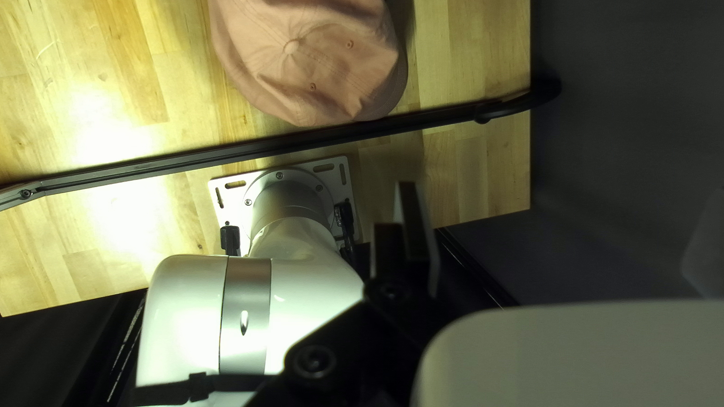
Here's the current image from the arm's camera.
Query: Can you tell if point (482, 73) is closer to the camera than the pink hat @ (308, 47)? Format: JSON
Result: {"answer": false}
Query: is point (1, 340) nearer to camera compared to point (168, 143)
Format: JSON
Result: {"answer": false}
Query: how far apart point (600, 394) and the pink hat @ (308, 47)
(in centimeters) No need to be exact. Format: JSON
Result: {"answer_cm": 45}
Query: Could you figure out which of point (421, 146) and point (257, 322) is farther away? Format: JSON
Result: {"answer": "point (421, 146)"}
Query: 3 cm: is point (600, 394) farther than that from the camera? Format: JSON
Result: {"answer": true}
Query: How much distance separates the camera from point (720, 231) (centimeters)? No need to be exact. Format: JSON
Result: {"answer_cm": 14}
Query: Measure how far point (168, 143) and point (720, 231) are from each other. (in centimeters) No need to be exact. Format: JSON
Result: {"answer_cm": 60}
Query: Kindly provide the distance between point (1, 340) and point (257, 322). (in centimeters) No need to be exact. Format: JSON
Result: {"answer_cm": 128}
